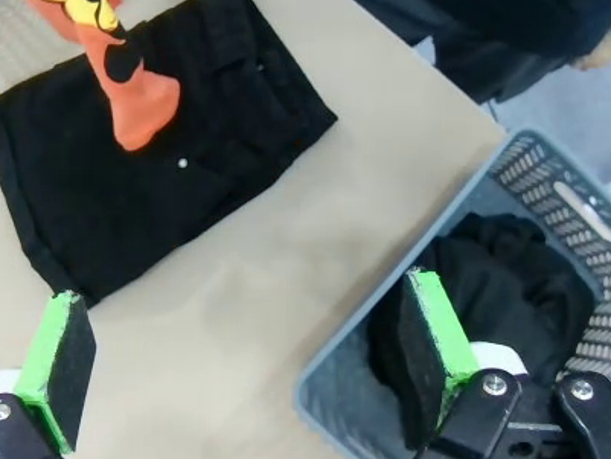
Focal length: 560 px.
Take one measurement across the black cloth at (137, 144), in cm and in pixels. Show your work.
Real size ≈ 32.8 cm
Edges: (12, 219), (289, 55)
Size in the image = √((289 - 12)² + (219 - 55)²) = 322 px
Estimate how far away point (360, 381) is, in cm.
49.6
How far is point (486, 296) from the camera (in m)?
0.413
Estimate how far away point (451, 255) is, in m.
0.437
